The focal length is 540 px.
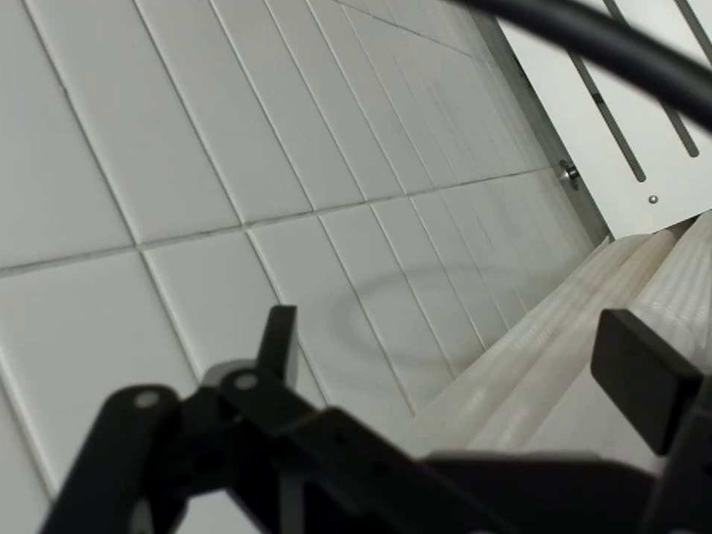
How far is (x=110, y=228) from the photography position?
0.251 metres

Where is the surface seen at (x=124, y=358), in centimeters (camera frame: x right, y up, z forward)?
(-9.8, -3.9, 22.9)

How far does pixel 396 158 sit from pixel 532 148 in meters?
0.617

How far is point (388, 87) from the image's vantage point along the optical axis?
1.976ft

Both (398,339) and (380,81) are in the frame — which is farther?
(380,81)

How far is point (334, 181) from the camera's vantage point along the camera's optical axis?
42.4 cm

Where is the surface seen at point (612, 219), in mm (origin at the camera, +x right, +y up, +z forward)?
(506, 95, 1085)

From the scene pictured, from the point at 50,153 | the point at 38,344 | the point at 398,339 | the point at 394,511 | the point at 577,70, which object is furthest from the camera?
the point at 577,70

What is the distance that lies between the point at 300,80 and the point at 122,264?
10.45 inches

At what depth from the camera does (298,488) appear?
9.3 cm

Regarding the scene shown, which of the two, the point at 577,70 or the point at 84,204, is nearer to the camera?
the point at 84,204

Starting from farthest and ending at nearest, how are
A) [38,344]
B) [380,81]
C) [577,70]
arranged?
[577,70] > [380,81] > [38,344]

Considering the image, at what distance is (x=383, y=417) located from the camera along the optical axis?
1.134 feet

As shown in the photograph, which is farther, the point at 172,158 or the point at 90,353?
the point at 172,158

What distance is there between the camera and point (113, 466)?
0.286ft

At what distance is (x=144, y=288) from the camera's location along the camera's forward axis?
0.824ft

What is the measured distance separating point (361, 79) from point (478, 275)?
23.3cm

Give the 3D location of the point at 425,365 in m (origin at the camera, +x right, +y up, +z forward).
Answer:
(0.052, -0.074, 0.411)

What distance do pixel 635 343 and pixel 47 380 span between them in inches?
7.81

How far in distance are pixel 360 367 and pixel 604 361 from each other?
0.210 meters

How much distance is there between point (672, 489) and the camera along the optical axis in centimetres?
7.8

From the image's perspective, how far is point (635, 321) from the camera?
147 millimetres

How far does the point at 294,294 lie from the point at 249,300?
3.8 centimetres
